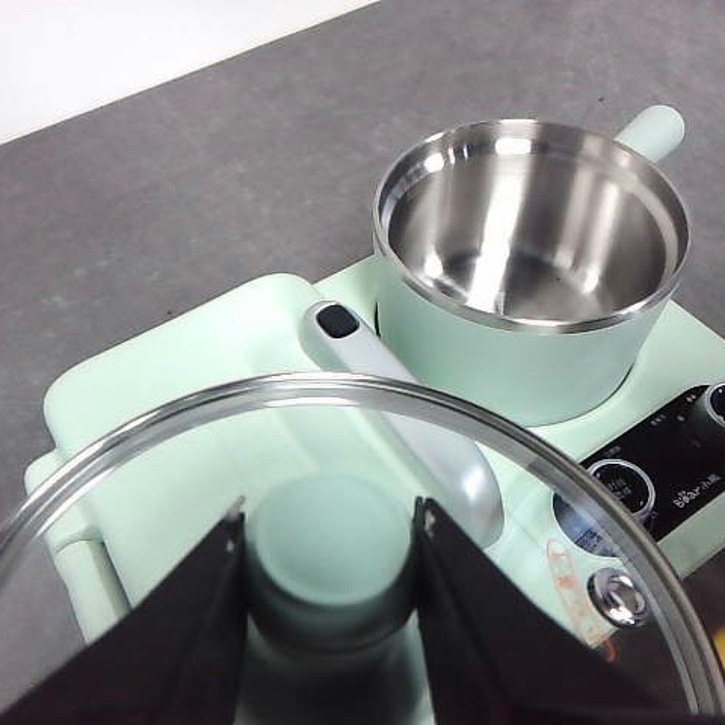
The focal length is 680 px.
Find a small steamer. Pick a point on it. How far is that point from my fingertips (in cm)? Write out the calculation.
Where the fingertips would meet: pixel (337, 528), depth: about 12.3 cm
Small steamer: pixel (532, 289), depth: about 41.6 cm
Ahead = object depth - fingertip depth = 41.6 - 12.3 = 29.3 cm
Right of the fingertips: about 12.0 cm
Down from the fingertips: about -7.5 cm
Distance = sqrt(ahead^2 + right^2 + down^2) = sqrt(29.3^2 + 12.0^2 + (-7.5)^2) = 32.5 cm
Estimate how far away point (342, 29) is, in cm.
74.9
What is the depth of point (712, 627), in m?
0.36
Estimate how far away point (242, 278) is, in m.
0.53
